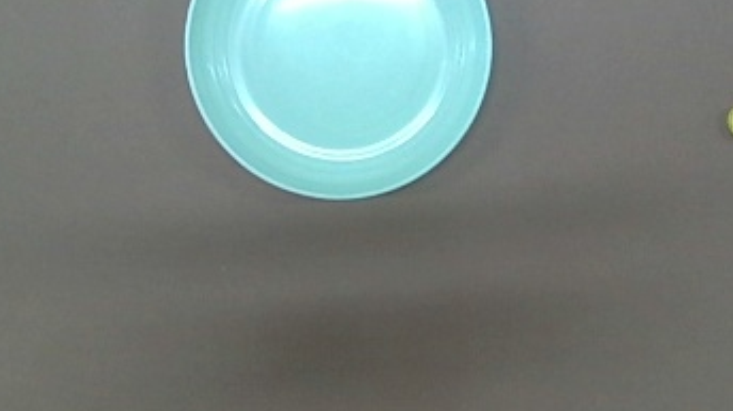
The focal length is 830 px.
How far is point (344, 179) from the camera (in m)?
0.549
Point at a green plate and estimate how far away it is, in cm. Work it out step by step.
Pixel: (337, 33)
Edge pixels: (186, 45), (491, 45)
Size in the image = 491 - 186 = 305 px
Actual size ≈ 19.7 cm
Distance = focal length * actual size / size in the image = 830 * 19.7 / 305 = 53.6 cm
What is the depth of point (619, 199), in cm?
56.7
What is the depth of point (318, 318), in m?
0.574
